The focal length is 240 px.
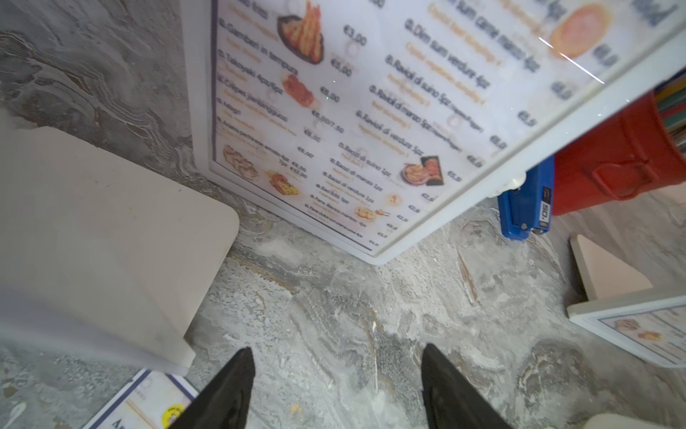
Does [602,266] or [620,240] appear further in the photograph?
[620,240]

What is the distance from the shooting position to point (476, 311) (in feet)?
0.770

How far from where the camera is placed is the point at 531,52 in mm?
81

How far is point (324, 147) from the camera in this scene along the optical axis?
5.26 inches

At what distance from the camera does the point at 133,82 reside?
187 mm

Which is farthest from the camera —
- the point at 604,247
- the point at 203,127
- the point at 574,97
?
the point at 604,247

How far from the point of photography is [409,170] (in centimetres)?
13.0

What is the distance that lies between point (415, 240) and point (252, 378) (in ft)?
0.408

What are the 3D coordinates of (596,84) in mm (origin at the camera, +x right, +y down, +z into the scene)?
(88, -43, 81)

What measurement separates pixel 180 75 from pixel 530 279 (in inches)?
15.47

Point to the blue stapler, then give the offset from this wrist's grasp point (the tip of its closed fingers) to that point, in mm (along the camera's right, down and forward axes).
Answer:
(526,208), offset (199, -61, 158)

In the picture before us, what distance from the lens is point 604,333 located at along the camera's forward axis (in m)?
0.270

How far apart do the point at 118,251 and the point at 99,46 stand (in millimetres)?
153

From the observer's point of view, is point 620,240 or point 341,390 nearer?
point 341,390

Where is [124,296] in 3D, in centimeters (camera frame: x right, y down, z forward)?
(-13.6, 4.6, 15.4)

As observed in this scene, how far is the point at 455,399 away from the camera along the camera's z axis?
6.7 cm

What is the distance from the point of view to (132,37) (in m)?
0.195

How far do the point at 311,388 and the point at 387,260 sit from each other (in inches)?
4.15
